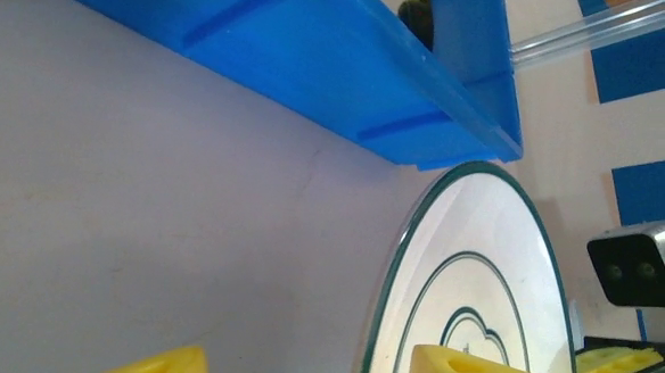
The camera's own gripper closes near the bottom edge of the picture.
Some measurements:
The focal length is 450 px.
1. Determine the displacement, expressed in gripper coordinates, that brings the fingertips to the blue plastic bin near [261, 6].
Left: 18 mm, up: 66 mm and forward: 117 mm.
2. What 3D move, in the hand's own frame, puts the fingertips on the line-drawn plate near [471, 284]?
Right: 57 mm, down: 21 mm and forward: 58 mm.
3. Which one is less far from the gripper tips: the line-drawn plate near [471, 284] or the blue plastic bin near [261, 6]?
The line-drawn plate.
